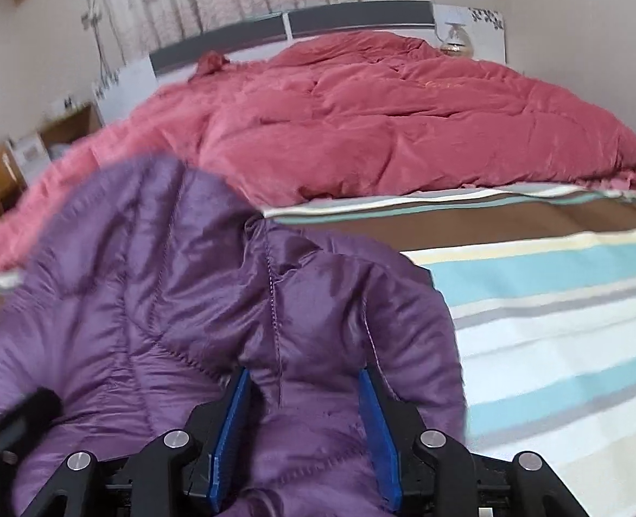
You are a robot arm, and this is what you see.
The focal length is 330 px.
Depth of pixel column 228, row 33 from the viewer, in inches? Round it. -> It's roughly 68in from the lens.
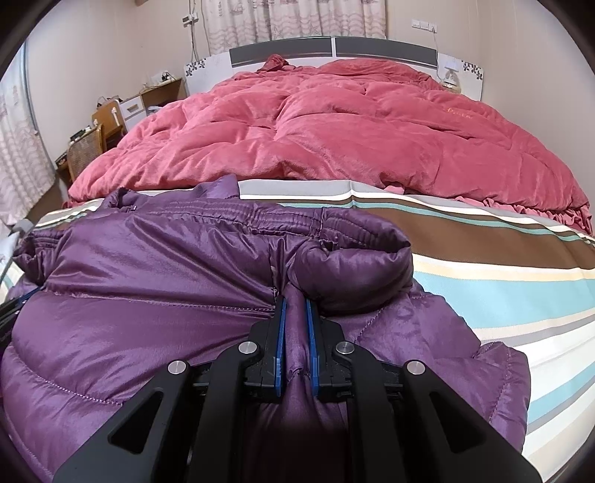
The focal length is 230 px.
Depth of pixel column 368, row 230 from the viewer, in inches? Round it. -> It's roughly 5in from the lens.
